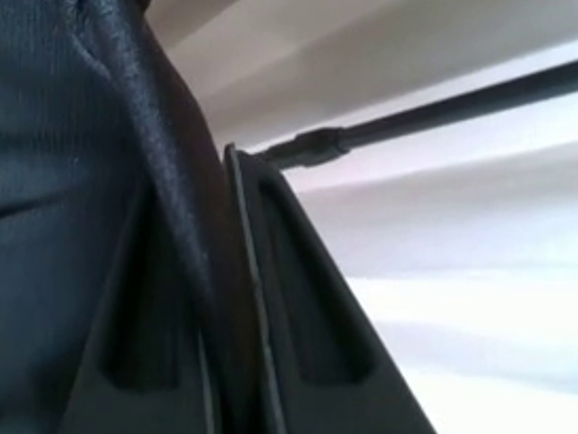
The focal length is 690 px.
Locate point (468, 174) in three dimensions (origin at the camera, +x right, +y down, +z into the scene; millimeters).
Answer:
(203, -49, 839)

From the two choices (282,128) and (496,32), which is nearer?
(496,32)

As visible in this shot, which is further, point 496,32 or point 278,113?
point 278,113

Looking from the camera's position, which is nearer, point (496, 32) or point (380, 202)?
point (496, 32)

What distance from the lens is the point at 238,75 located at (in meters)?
1.042

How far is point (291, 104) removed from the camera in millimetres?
949

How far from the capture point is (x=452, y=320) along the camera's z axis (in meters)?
0.929

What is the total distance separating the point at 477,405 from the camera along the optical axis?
0.988m

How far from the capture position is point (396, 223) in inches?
36.68

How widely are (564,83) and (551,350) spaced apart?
0.479 meters

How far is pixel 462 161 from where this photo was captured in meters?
0.841

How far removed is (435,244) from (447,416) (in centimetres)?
29.9

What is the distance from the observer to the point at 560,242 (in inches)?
30.06

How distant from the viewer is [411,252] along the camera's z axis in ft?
3.020

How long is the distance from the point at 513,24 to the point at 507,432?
0.563m

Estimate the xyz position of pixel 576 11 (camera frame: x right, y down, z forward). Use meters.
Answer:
(0.236, -0.172, 0.618)

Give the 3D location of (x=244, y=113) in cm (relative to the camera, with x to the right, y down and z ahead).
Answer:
(-6.8, -15.6, 104.1)

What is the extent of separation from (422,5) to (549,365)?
17.23 inches

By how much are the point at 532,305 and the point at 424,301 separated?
15.1 centimetres

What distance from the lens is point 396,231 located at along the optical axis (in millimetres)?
934

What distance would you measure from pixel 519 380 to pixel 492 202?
240mm
